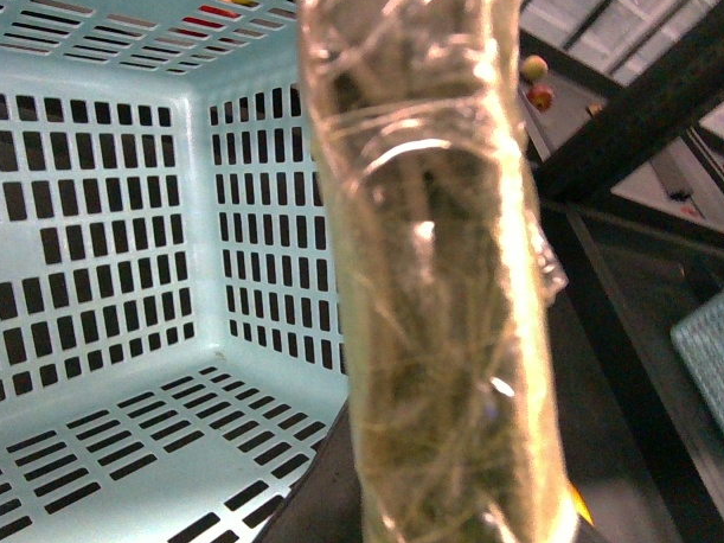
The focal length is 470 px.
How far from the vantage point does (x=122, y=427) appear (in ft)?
0.887

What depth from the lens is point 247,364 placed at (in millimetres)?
333

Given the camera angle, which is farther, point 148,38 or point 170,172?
point 170,172

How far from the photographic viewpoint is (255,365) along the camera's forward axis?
0.329 metres

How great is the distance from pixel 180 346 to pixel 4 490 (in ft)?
0.418

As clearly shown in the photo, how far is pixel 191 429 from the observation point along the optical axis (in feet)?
0.884

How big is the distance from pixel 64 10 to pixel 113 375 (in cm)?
20.6

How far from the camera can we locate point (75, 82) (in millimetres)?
261

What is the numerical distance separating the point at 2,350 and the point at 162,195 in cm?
12.8

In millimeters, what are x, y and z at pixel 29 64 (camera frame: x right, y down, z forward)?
(-171, -106, 240)

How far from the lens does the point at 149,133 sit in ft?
0.983

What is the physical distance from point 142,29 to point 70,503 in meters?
0.225

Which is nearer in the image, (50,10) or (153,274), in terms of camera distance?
(50,10)

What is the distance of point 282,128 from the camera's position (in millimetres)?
286

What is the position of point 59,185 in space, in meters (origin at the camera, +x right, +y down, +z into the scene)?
(-0.174, -0.050, 0.269)

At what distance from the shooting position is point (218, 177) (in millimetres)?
329

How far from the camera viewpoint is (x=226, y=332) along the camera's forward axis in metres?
0.346

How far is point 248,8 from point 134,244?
0.165 meters

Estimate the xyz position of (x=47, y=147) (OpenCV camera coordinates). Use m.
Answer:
(-0.175, -0.069, 0.260)

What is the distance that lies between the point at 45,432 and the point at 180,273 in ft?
0.409
